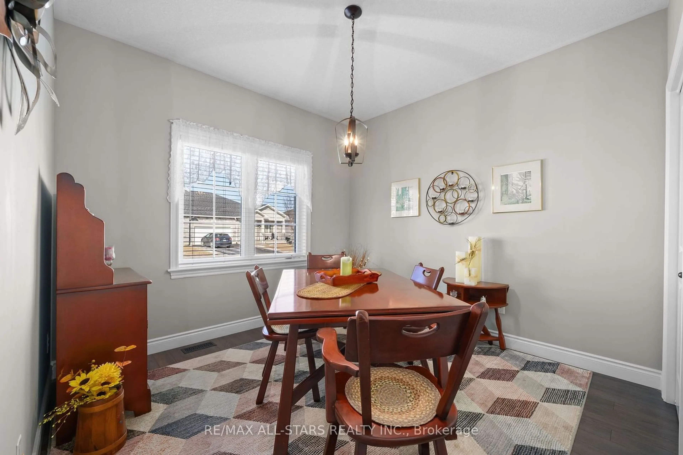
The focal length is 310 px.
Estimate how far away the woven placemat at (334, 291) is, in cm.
171.1
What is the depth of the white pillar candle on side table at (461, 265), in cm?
302.7
